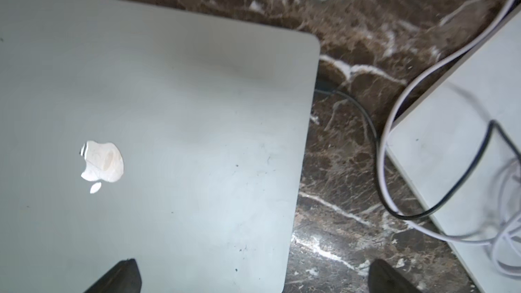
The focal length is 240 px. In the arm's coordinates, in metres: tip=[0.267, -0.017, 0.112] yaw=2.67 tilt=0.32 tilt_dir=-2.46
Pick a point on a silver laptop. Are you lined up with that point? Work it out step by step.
Silver laptop: at (113, 120)
Where the gripper would land: (235, 185)
Gap right in the picture ≈ -0.085 m
Gap up in the picture ≈ 0.051 m
Picture right, in the arm's axes = (cos(yaw), sin(yaw)) = (cos(2.67), sin(2.67)) = (-0.891, 0.454)
Picture up, in the arm's axes = (-sin(yaw), cos(yaw)) = (-0.454, -0.891)
Move = gap right * picture right + gap up * picture up = -0.085 * (-0.891, 0.454) + 0.051 * (-0.454, -0.891) = (0.053, -0.084) m
Target = tip + move = (0.267, -0.017) + (0.053, -0.084) = (0.320, -0.101) m
Distance to move = sqrt(0.053^2 + (-0.084)^2) = 0.099 m
Lined up (within 0.02 m)? 0.099 >= 0.02, so no
